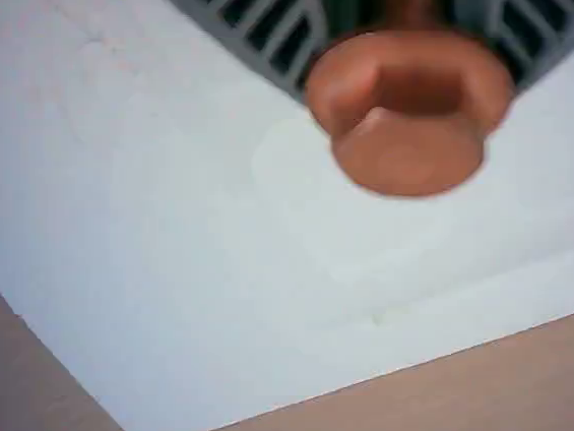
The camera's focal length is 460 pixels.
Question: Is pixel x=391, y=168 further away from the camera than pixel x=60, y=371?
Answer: No

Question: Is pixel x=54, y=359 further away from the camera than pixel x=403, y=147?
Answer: Yes

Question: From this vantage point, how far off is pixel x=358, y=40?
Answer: ~7.0 cm

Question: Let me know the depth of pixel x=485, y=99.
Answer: ~7.5 cm

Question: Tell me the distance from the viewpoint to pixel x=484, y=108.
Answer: ~7.5 cm

